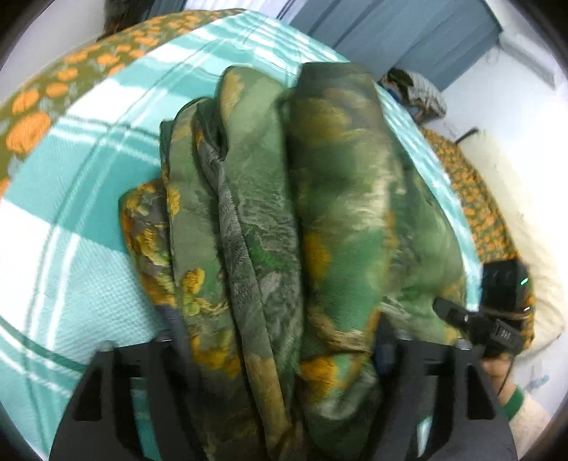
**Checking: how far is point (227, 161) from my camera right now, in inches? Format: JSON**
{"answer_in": 3.2}

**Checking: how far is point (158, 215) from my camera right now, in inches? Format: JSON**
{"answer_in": 3.6}

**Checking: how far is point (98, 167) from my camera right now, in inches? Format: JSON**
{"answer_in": 4.3}

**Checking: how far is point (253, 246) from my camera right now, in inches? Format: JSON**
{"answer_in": 3.0}

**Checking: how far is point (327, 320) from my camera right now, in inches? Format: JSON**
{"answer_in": 2.7}

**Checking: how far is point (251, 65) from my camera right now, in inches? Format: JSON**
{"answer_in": 11.6}

